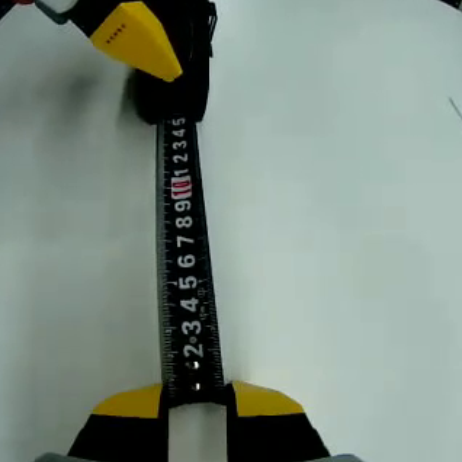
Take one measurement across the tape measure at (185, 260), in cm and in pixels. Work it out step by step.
True span ≈ 2.3 cm
Edge pixels: (158, 264), (210, 258)
Apparent span = √((210 − 158)² + (264 − 258)²) = 52 px
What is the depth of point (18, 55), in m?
0.246
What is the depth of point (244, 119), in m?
0.185
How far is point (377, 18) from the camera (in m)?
0.271
